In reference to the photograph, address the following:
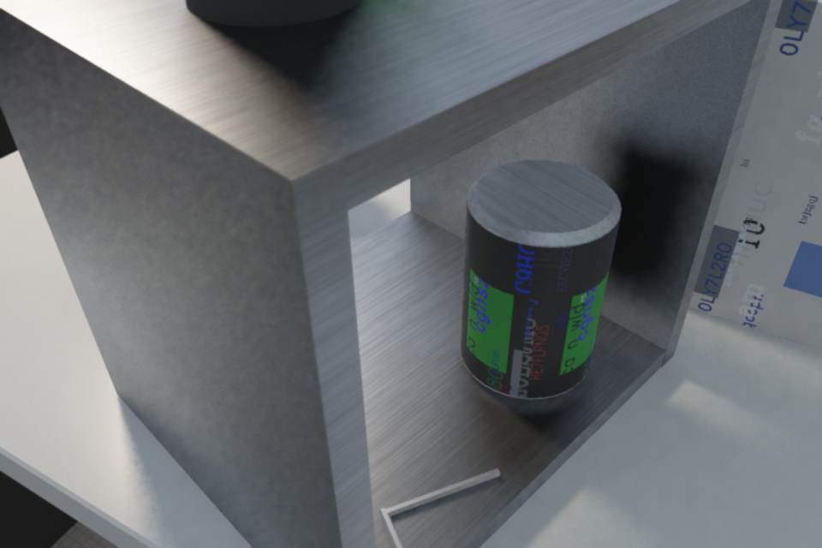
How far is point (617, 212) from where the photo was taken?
0.332 meters

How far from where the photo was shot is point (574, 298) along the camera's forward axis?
33.7cm

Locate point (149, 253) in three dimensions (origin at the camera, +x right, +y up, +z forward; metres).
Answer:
(-0.089, 0.007, 0.239)

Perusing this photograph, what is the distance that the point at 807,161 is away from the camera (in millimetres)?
373

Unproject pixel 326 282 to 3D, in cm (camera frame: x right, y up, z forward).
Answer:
(-2.0, -0.2, 16.7)

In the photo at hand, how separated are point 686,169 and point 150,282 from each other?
255 millimetres

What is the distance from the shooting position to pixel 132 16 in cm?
22.7

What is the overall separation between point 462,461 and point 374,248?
0.187 metres

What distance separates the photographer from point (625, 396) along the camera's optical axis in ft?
1.292

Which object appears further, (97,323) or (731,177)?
(731,177)

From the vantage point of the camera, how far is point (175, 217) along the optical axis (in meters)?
0.204

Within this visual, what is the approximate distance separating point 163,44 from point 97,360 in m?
0.280

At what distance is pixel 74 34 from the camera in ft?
0.701

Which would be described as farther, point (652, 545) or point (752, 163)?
point (752, 163)

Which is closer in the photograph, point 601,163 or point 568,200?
point 568,200

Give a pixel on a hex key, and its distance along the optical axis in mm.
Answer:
(425, 499), 332 mm

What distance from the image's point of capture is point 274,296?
0.179m

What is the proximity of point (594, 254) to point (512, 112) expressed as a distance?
14.9 cm
